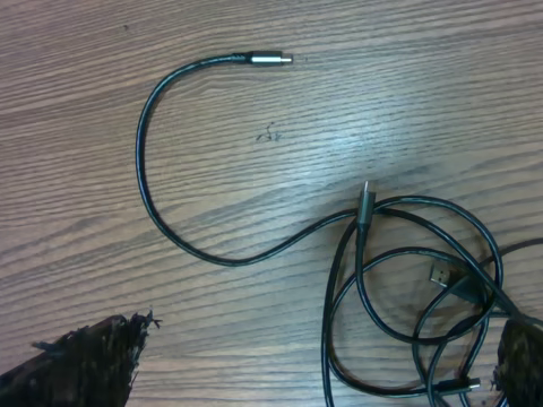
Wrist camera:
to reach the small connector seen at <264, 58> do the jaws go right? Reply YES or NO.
NO.
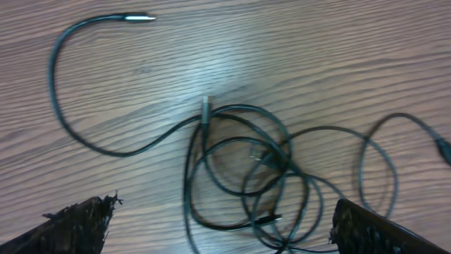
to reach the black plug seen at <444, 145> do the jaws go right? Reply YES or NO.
YES.
